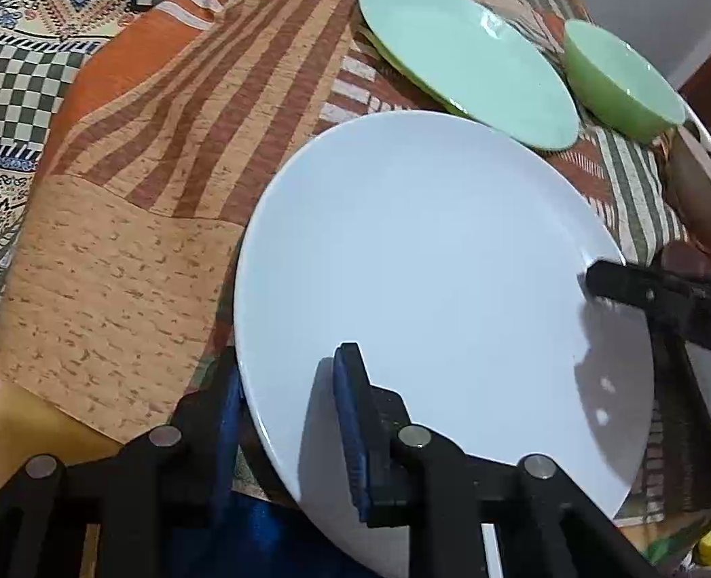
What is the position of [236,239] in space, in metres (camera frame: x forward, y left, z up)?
(0.144, 0.042, 0.018)

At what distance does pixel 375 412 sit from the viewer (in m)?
0.092

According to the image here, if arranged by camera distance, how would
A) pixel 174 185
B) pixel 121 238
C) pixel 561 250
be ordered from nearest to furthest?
pixel 121 238 → pixel 174 185 → pixel 561 250

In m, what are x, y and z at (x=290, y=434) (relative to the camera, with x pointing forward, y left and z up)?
(0.108, 0.017, -0.040)

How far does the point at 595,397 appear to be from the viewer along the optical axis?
0.162 meters

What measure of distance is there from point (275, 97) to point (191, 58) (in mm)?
94

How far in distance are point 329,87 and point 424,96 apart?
0.192 ft

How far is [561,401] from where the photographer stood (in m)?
0.158

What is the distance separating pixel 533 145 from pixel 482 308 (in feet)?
0.393

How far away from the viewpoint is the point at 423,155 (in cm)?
16.9

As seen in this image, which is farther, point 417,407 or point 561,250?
point 561,250

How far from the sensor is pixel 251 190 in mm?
157

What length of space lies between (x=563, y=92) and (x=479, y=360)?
253 millimetres

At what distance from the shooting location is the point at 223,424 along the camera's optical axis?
0.086 m

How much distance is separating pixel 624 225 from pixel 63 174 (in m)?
0.318

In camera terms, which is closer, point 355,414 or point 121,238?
point 355,414

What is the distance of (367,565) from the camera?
9.8cm

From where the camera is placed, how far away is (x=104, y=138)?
16.5cm

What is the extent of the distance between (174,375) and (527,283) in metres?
0.146

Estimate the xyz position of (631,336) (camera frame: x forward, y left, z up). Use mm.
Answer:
(175, -139, -26)

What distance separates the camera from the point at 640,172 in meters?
0.262

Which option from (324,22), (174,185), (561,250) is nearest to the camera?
(174,185)

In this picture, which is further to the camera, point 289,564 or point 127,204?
point 127,204
